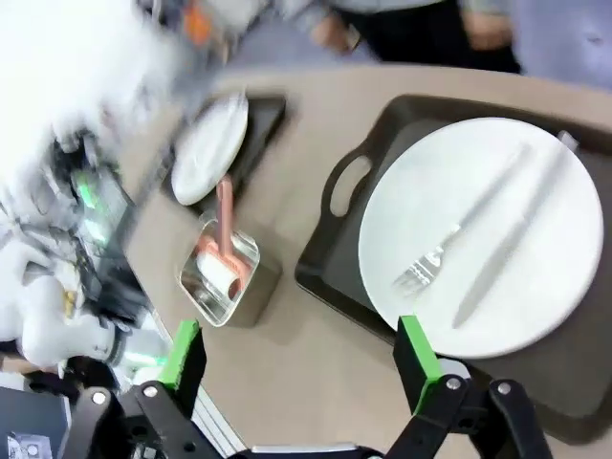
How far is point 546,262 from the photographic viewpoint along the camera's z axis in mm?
257

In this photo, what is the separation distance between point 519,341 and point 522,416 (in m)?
0.209

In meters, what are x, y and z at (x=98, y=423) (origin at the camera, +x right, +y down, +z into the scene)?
(-0.057, 0.051, 0.073)

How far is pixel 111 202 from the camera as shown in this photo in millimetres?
2038

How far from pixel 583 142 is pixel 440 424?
1.150 feet

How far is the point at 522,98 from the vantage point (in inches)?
13.46

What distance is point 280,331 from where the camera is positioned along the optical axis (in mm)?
450

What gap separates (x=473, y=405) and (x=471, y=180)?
0.312 metres

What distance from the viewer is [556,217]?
0.866 feet

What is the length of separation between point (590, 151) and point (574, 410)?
25.2 centimetres

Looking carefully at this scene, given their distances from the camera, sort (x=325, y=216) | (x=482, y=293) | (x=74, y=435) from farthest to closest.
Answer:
(x=325, y=216) > (x=482, y=293) > (x=74, y=435)

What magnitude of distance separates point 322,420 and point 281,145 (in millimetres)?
463

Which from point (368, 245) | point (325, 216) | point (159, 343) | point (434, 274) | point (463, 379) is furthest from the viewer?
point (159, 343)

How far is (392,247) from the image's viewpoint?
37.6 cm

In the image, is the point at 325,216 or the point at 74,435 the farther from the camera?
the point at 325,216

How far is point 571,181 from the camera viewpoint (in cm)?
26.1

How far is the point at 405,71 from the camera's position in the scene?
490 mm

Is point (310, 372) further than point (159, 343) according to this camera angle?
No

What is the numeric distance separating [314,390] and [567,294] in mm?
290

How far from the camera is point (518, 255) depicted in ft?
0.942

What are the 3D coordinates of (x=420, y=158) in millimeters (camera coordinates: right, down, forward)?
(134, -92, 390)

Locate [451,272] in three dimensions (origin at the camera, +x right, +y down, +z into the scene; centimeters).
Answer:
(14.6, 3.7, 32.8)
